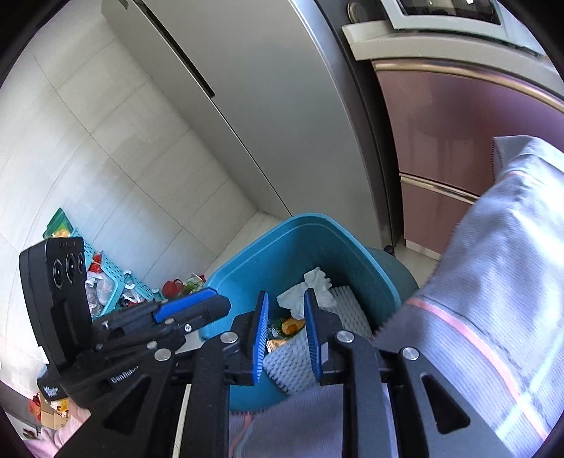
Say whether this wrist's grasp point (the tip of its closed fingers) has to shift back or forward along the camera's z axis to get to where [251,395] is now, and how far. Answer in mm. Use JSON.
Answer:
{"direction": "forward", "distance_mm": 58}

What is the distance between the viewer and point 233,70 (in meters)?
0.44

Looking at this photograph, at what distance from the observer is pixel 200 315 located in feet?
0.46

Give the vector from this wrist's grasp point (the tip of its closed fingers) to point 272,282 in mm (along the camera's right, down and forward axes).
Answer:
(-17, 19, 184)

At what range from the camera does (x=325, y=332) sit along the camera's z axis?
8.4 cm

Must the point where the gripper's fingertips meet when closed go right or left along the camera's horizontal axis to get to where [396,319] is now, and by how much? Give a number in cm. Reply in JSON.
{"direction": "right", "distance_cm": 7.3}

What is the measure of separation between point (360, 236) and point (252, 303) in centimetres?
60.1

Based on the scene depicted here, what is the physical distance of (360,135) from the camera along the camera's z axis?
0.43 meters

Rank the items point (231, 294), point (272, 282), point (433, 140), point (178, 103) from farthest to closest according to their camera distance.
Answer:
point (178, 103), point (433, 140), point (272, 282), point (231, 294)

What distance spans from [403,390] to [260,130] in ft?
2.40

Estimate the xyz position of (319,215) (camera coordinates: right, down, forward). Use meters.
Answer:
(0.041, -0.033, 0.243)

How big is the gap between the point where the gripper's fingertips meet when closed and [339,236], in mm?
121

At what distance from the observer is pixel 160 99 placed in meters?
0.81

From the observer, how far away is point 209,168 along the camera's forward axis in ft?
3.79

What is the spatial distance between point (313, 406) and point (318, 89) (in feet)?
1.64

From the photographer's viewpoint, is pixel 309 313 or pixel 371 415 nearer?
pixel 371 415

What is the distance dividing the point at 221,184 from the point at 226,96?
0.71 m

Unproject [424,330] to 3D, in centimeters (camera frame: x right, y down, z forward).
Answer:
(7.4, 4.5, 9.0)

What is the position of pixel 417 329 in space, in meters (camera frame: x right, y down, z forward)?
(0.073, 0.046, 0.095)

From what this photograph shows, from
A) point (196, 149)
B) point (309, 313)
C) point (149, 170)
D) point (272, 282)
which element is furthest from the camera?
point (196, 149)

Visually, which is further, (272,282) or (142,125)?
(142,125)

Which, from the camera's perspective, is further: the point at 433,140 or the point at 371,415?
the point at 433,140

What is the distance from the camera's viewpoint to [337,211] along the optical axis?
76.2 cm

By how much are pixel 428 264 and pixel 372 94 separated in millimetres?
626

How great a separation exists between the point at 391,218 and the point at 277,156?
449 mm

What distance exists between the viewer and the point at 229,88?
20.58 inches

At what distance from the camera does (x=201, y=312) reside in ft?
0.47
